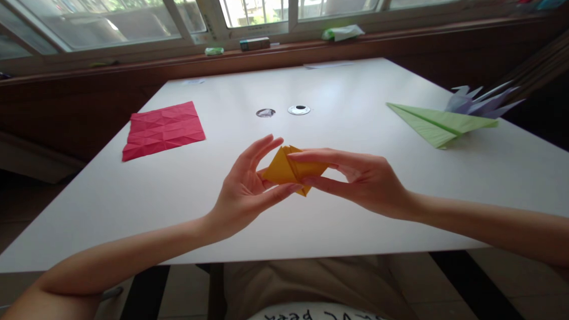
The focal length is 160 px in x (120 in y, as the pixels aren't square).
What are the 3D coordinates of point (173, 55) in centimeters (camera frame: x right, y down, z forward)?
(-50.2, -62.2, 66.1)

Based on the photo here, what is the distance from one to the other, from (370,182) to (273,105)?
1016 millimetres

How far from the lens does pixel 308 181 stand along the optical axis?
159 mm

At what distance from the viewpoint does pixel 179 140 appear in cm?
39.8

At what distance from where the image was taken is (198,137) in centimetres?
40.6

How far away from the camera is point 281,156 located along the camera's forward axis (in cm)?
15.8

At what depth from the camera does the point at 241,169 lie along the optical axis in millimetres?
162

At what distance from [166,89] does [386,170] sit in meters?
0.887

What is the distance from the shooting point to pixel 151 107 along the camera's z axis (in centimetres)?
57.6

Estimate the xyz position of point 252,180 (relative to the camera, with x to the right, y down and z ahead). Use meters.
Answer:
(-0.038, 0.032, 0.185)

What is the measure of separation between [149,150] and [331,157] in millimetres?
453

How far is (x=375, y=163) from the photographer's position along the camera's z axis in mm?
144

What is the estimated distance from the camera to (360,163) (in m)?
0.146

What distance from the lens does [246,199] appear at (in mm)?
150

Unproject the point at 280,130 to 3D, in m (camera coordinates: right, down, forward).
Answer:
(-0.035, -0.297, 1.201)

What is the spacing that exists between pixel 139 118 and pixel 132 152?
202mm
